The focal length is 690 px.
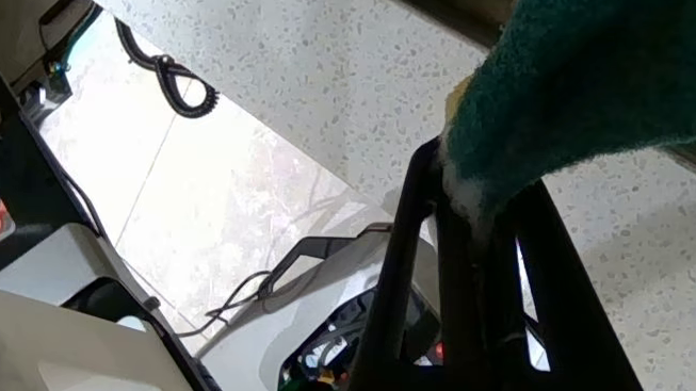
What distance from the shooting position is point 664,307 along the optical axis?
300 mm

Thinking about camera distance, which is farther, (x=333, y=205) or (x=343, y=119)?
(x=333, y=205)

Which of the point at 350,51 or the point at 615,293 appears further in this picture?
the point at 350,51

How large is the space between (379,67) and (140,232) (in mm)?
1379

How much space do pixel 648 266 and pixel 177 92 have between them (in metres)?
1.429

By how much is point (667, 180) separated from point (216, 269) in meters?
1.305

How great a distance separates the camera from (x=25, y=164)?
0.555 metres

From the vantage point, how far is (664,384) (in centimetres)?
30.0

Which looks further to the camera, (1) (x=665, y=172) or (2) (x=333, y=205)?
(2) (x=333, y=205)

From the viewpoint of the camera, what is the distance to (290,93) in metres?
0.405

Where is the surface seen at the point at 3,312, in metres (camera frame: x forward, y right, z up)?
(0.315, -0.151, -0.052)

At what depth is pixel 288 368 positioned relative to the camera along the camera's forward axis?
119.7 cm

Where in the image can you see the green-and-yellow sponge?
(679, 5)

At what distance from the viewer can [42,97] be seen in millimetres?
1814

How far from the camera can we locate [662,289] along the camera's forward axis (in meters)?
0.300

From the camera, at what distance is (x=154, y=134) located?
1647 millimetres

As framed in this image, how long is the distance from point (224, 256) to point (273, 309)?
0.321 metres

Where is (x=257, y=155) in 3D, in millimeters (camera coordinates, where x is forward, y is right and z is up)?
(1485, -192, 86)
